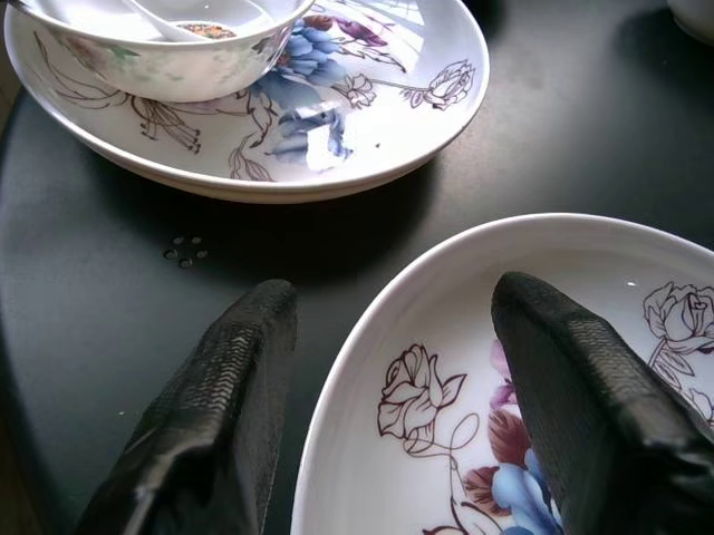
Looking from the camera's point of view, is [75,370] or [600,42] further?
[600,42]

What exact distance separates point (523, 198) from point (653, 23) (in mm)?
250

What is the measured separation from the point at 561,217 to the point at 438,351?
6.5 cm

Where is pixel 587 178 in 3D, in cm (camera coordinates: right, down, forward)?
(12.5, -4.6, 24.0)

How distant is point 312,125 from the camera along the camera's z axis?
217 mm

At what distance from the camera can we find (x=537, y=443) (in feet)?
0.28

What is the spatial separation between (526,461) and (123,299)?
15.1 cm

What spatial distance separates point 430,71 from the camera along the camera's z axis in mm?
242

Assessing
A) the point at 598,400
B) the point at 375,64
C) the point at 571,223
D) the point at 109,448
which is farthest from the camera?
the point at 375,64

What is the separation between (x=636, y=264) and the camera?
171 millimetres

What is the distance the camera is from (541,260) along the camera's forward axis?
0.543 feet

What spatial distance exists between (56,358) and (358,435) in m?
0.10

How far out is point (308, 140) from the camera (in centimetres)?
21.1

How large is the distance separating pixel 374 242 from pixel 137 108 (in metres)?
0.12

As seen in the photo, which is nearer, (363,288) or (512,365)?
(512,365)

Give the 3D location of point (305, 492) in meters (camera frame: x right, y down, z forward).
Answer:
(-0.012, 0.054, 0.106)

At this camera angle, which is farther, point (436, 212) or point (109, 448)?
point (436, 212)

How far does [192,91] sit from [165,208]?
5.0 centimetres

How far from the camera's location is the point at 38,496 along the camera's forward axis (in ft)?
0.43

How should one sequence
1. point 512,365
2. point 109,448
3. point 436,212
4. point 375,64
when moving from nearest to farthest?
1. point 512,365
2. point 109,448
3. point 436,212
4. point 375,64

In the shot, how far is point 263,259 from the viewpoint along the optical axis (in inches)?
7.10

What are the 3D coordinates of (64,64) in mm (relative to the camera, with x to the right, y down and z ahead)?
(-121, -83, 186)

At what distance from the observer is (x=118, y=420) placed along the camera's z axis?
14.1cm
